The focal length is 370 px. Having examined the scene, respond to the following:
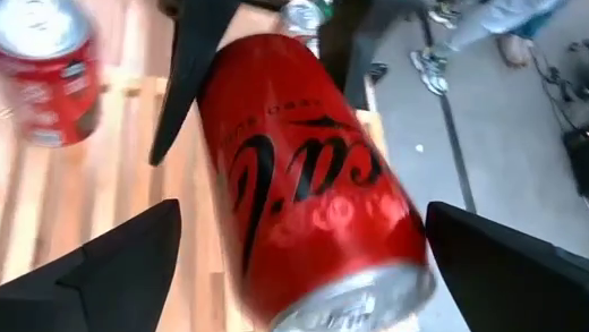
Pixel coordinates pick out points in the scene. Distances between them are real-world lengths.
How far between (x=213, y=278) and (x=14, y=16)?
0.785 ft

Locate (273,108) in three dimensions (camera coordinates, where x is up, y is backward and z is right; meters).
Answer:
(0.018, -0.116, -0.007)

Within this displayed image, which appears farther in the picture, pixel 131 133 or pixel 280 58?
pixel 131 133

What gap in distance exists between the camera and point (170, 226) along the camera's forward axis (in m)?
0.094

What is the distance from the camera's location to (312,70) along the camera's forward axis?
0.432 ft

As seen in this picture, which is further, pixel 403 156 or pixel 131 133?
pixel 403 156

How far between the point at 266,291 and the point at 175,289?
24.1 cm

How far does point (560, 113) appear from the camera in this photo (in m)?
2.734

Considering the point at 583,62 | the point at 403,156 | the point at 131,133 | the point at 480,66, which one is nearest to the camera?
the point at 131,133

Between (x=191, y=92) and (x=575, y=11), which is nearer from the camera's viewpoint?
(x=191, y=92)

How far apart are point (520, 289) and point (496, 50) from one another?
3.060 meters

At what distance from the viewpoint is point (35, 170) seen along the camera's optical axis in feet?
0.929

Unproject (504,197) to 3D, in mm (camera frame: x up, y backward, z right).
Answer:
(-177, -2130, 1186)

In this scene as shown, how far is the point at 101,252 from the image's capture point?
0.070m

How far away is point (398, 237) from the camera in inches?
3.69

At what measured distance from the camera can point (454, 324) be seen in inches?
66.82

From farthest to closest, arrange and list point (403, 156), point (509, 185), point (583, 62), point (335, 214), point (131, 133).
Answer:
point (583, 62)
point (509, 185)
point (403, 156)
point (131, 133)
point (335, 214)

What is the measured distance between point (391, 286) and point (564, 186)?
2.899 m

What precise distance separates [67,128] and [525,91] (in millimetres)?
3015

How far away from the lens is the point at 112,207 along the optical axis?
30.2 centimetres

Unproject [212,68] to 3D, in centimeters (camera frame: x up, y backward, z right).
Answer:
(4.0, -14.8, -3.4)

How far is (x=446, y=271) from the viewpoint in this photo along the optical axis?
9.8cm

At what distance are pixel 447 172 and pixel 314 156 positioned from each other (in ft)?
6.749
